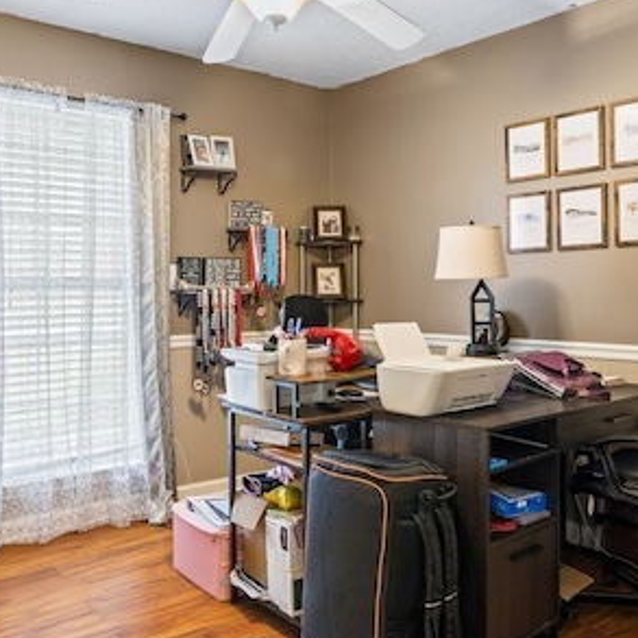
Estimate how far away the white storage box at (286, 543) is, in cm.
227.0
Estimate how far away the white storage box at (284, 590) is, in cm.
227.4
